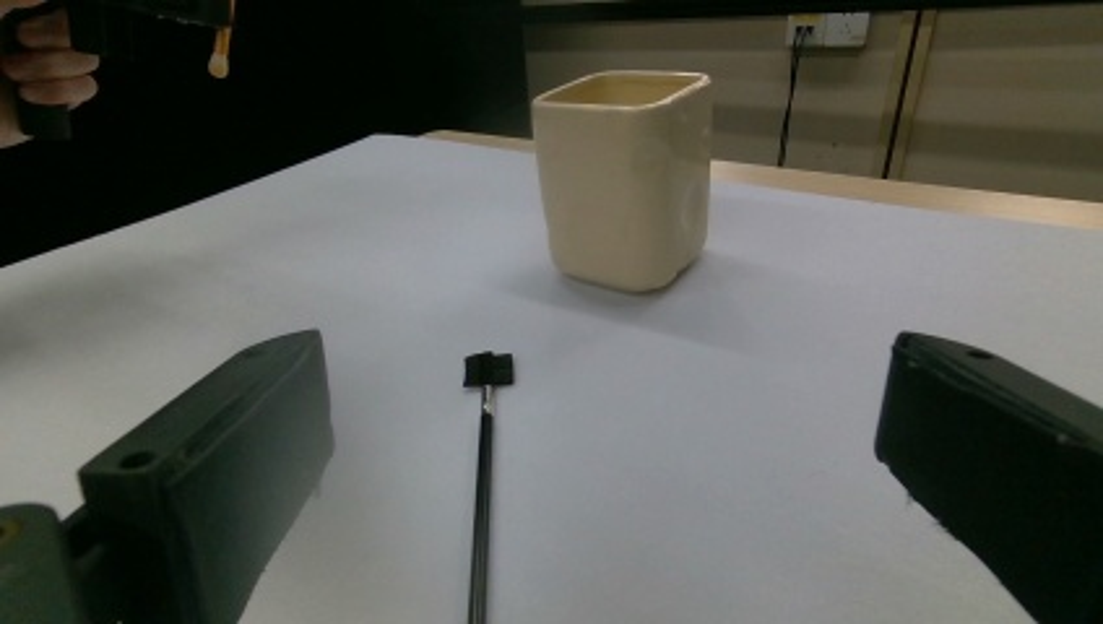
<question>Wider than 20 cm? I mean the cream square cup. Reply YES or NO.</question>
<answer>NO.</answer>
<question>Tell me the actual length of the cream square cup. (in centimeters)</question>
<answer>13.7 cm.</answer>
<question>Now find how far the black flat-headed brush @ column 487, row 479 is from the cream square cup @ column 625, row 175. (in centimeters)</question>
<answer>16.5 cm.</answer>
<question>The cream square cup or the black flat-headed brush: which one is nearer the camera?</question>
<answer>The black flat-headed brush.</answer>
